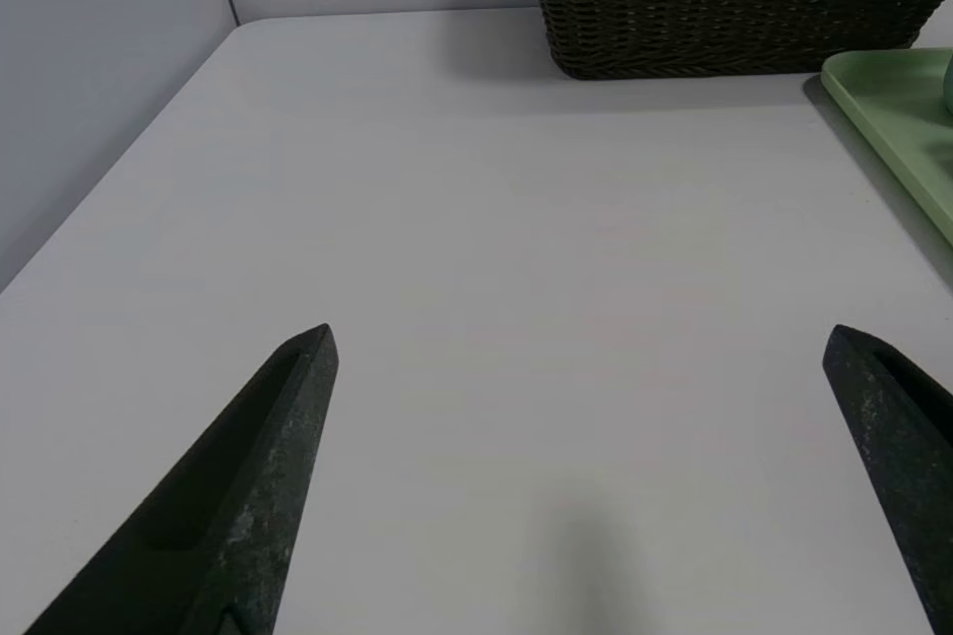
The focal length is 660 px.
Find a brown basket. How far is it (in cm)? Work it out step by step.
Pixel: (618, 39)
Endpoints: (549, 39), (913, 39)
Span in the image = 913 − 549 = 364 px
True span ≈ 23.0 cm
Depth = focal length × true span ÷ span in the image = 660 × 23.0 ÷ 364 = 41.7 cm
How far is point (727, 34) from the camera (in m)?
0.40
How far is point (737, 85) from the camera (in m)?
0.42
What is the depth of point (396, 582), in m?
0.19
